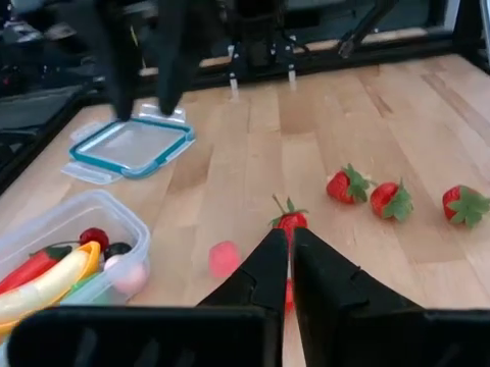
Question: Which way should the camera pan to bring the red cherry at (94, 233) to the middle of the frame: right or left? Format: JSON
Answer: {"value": "left"}

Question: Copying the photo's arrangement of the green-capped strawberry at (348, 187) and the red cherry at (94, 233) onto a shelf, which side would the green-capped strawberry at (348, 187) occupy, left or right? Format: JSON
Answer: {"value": "right"}

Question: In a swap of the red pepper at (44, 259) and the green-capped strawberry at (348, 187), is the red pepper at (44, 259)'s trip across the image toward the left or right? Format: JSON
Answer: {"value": "right"}

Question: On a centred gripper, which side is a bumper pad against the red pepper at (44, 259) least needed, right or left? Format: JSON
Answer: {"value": "right"}

